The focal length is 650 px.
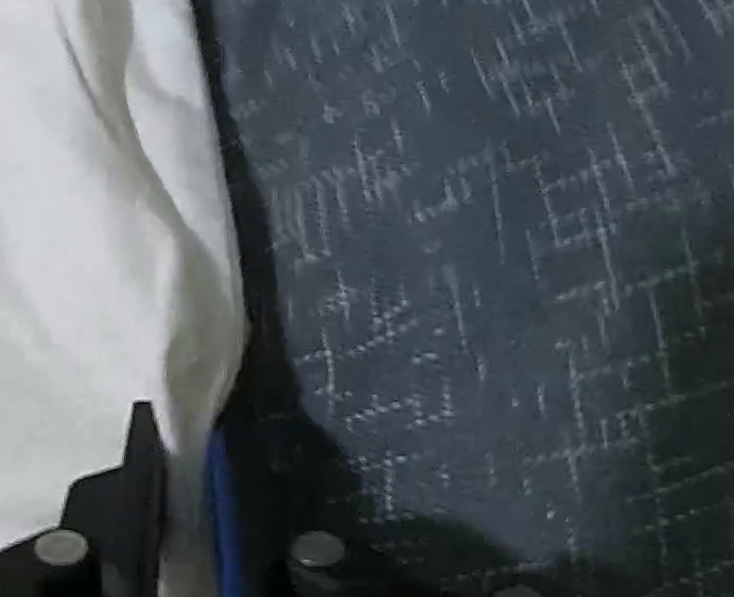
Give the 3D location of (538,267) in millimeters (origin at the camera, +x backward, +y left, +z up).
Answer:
(-121, -33, 5)

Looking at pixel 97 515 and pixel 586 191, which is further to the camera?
pixel 586 191

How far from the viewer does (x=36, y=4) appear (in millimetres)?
157

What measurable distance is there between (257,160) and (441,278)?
0.171ft

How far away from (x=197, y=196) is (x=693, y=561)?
0.122m

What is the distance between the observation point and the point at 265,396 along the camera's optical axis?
13.1cm

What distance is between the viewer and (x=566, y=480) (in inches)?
4.32

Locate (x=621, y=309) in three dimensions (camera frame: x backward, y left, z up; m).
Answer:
(-0.114, -0.047, -0.002)

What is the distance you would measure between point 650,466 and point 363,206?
7.8cm

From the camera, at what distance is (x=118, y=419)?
12.6 centimetres

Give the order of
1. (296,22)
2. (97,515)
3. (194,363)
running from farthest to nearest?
(296,22) → (194,363) → (97,515)

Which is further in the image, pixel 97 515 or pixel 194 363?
pixel 194 363

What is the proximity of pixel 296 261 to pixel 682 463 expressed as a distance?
0.289ft

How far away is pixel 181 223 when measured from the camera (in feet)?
0.421

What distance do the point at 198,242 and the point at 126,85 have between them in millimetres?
48

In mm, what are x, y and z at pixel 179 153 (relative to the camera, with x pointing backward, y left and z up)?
(-134, 40, 32)

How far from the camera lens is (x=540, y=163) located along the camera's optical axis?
0.412 feet

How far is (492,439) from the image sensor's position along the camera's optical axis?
0.380 ft

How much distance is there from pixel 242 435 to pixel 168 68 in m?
0.086

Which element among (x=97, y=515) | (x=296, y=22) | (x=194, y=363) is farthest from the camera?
(x=296, y=22)

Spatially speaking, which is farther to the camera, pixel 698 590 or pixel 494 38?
pixel 494 38

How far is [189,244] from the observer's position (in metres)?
0.126

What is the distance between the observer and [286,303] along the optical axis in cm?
13.6
